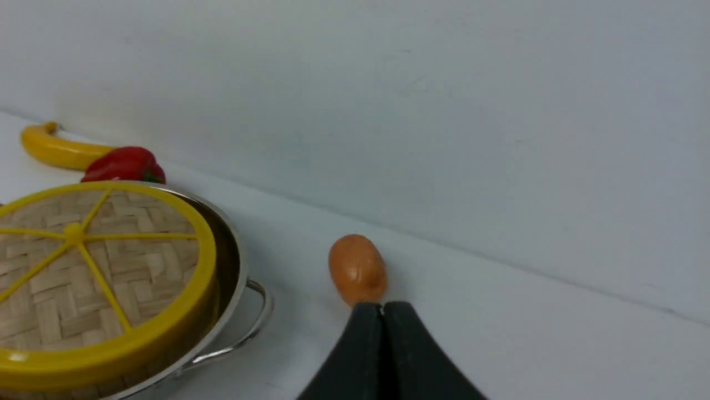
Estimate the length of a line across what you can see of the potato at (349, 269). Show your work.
Actual size ≈ 5.8 cm
Edge pixels: (330, 273), (384, 264)
Size in the image = sqrt((384 - 330)^2 + (273 - 264)^2) = 55 px
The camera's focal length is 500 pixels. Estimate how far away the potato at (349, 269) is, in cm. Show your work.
Depth = focal length * actual size / size in the image = 500 * 5.8 / 55 = 52.7 cm
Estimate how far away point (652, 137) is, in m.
0.488
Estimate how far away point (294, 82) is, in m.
0.596
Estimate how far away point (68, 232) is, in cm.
43.0
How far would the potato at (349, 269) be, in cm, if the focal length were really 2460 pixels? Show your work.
Depth = focal length * actual size / size in the image = 2460 * 5.8 / 55 = 259.4 cm
